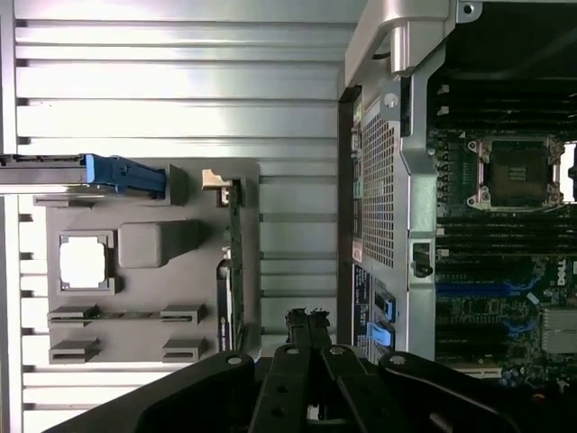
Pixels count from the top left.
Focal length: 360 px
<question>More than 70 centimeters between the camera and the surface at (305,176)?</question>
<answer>no</answer>
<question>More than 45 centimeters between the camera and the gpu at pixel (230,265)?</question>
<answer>no</answer>
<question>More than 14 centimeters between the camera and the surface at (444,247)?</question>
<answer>yes</answer>
